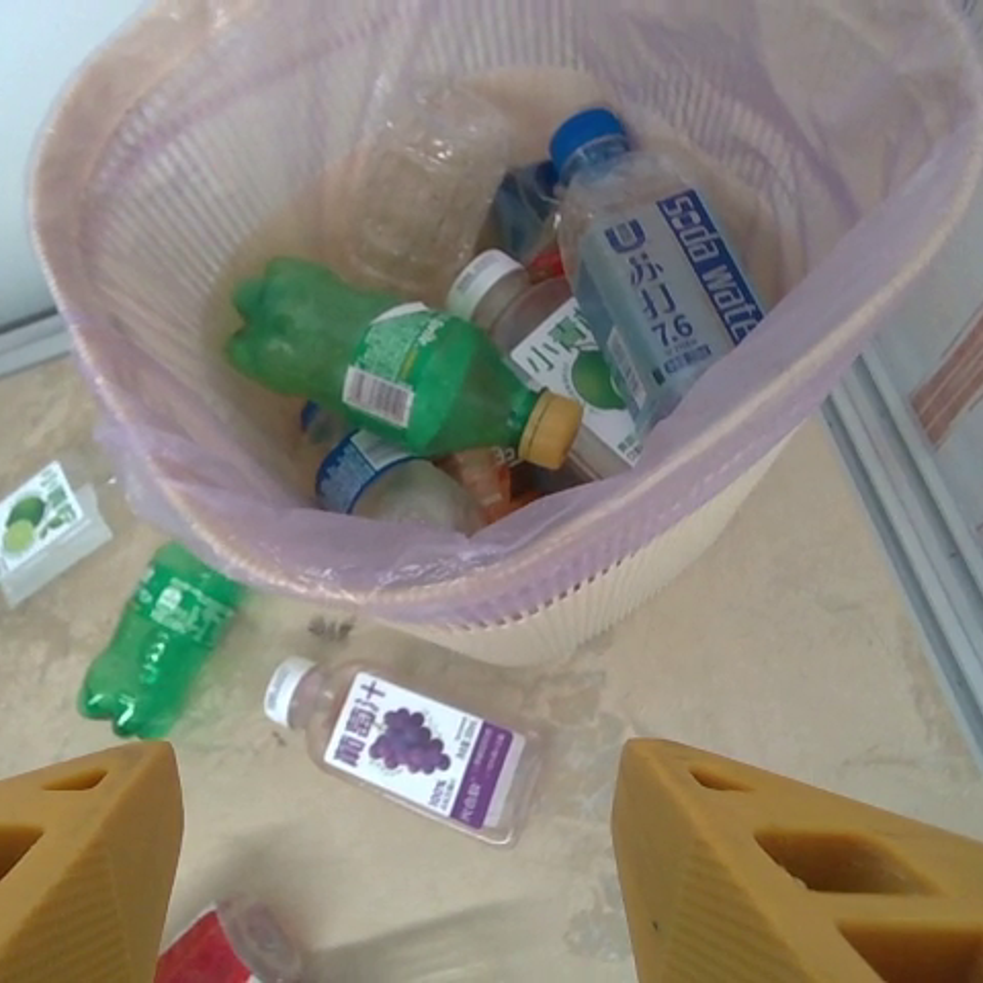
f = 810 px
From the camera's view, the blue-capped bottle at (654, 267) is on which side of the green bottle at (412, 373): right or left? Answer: right
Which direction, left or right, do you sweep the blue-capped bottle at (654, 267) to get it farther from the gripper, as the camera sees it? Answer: right
